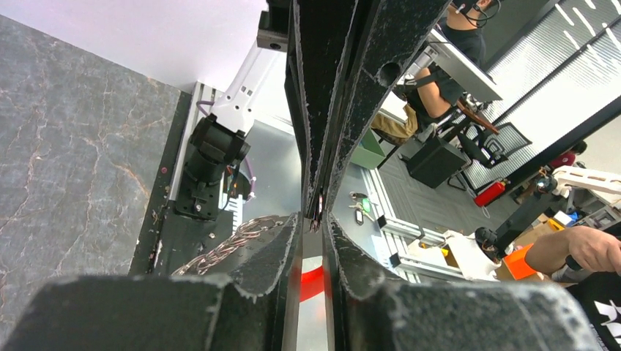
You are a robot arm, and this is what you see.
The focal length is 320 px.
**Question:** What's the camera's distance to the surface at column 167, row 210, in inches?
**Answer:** 19.8 in

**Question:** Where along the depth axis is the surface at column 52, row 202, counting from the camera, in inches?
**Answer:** 16.3 in

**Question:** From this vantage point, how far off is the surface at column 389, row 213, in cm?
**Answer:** 89.1 cm

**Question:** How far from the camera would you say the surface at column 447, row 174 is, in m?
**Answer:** 3.372 m

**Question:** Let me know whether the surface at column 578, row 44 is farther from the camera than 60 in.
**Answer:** Yes

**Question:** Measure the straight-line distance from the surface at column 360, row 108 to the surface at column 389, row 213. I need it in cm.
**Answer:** 80.2 cm

